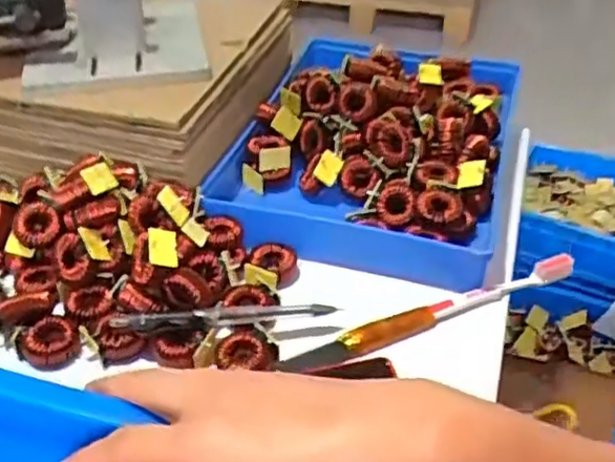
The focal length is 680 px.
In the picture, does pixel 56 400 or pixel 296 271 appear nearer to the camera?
pixel 56 400

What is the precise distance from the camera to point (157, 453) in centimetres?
26.8

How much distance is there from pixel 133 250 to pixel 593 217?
3.499ft

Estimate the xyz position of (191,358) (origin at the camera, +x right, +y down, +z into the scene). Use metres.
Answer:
(-0.075, 0.083, 0.440)

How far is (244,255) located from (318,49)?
334 mm

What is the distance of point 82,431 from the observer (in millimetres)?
319

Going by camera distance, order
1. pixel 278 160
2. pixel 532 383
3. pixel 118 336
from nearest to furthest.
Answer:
pixel 118 336, pixel 278 160, pixel 532 383

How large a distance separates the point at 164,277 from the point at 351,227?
0.459 feet

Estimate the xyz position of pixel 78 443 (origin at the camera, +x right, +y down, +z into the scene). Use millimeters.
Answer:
(-110, 102, 324)

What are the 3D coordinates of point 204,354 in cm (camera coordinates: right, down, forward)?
(-6.7, 8.0, 44.1)

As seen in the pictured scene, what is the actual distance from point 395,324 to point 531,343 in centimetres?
77.6

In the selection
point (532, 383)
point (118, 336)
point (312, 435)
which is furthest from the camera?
point (532, 383)

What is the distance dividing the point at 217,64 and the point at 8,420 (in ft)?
1.307

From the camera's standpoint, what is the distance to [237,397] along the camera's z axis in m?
0.274

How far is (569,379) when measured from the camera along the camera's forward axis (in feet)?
2.941

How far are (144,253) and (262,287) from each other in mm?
86

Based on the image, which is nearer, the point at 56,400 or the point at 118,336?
the point at 56,400

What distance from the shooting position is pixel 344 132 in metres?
0.601

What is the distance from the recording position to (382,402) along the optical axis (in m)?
0.276

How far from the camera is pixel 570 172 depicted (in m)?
1.410

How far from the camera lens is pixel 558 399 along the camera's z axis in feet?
2.885

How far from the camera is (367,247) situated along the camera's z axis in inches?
19.86

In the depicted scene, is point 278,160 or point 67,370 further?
point 278,160
